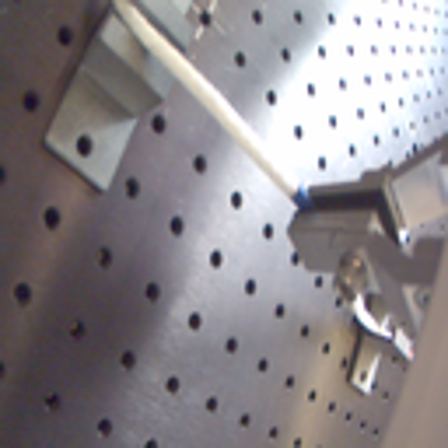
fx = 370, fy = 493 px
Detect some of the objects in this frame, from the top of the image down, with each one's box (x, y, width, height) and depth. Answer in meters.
1. metal angle bracket: [46, 0, 146, 192]; 0.130 m
2. metal angle bracket: [350, 298, 42, 98]; 0.255 m

